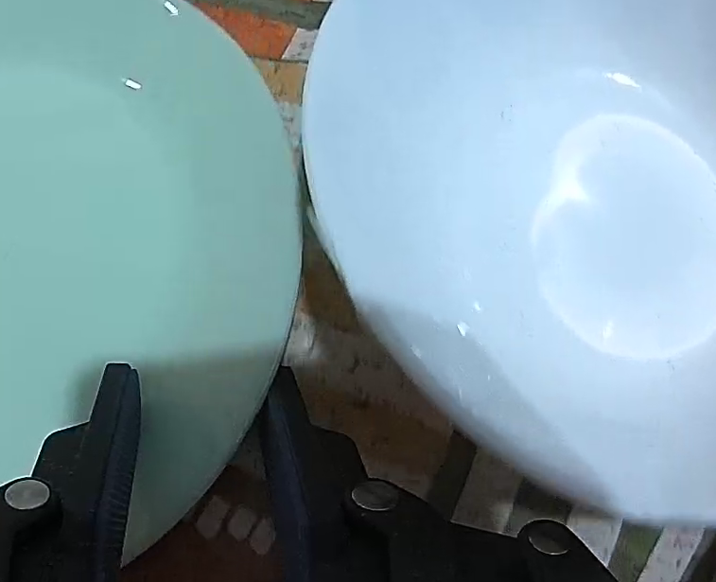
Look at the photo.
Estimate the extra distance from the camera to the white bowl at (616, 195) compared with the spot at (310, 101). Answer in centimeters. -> 3.8 cm.
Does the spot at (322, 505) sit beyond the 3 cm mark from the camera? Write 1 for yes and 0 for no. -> 1
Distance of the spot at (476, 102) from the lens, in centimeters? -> 12.9 cm.
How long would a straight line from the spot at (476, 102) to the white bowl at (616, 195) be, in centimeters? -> 4.4 cm.
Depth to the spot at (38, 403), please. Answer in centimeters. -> 11.4 cm.
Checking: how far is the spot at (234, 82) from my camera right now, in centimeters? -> 13.5 cm.
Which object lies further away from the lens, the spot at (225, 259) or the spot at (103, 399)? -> The spot at (225, 259).
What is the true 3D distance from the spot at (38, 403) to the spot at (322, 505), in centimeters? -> 7.4 cm.
